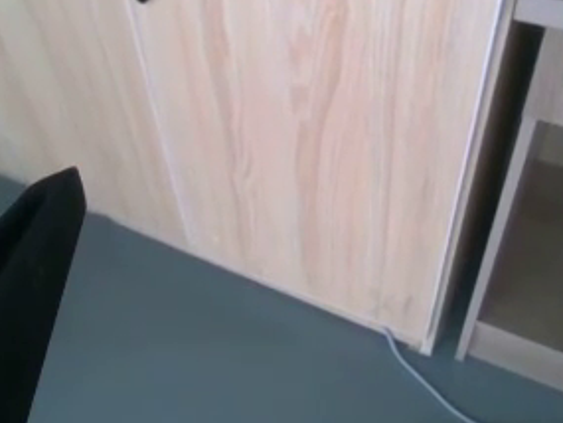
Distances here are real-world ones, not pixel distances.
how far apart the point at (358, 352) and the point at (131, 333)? 36.9 cm
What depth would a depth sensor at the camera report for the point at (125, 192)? 104.1 cm
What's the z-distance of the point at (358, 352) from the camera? 102.6 cm
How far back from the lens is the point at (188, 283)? 110.5 cm
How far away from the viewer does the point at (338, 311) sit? 100.9 cm
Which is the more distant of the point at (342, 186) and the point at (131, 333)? the point at (131, 333)
